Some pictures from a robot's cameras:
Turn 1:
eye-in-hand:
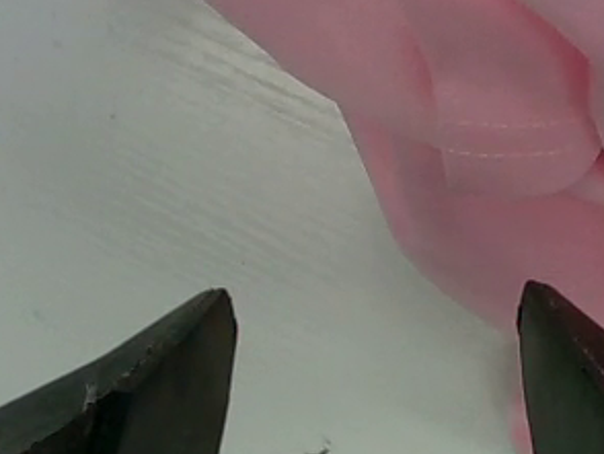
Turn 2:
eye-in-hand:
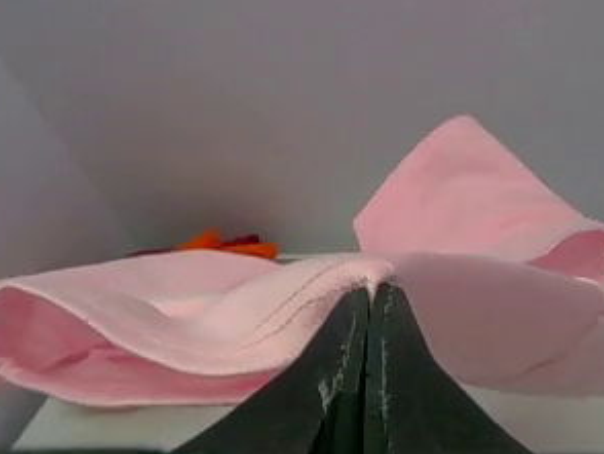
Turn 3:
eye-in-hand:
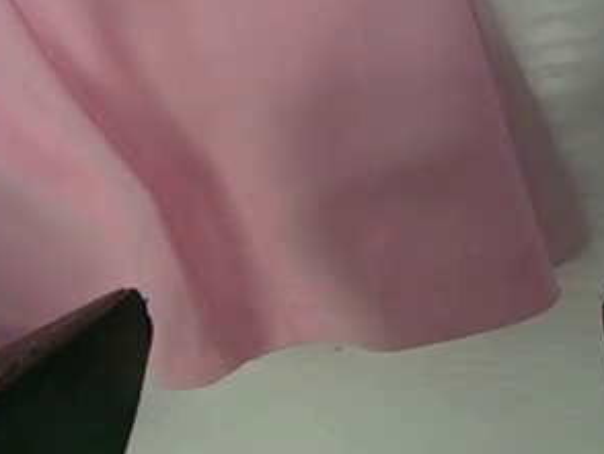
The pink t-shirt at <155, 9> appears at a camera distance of 18.5 cm.
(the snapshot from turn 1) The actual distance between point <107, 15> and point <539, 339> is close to 15.7 cm.
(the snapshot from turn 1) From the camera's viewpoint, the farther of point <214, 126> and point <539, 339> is point <214, 126>.
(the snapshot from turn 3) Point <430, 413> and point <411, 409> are 0.6 cm apart.
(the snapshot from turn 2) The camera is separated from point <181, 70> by 91.8 cm.
